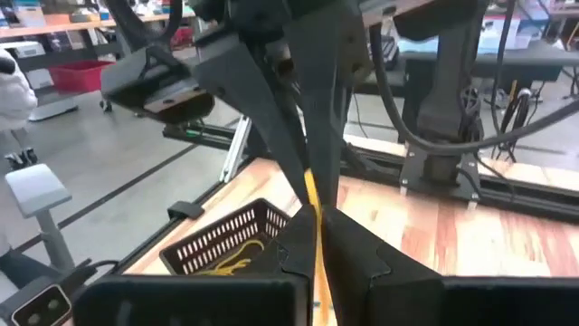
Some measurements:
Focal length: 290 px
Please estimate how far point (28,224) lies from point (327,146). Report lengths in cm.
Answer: 218.7 cm
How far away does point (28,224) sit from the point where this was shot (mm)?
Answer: 1658 mm
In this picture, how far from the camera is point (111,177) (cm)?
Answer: 207.9 cm
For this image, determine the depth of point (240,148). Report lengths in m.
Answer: 0.581 m
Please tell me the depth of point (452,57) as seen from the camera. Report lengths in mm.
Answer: 386 mm
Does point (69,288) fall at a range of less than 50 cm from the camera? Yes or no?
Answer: yes
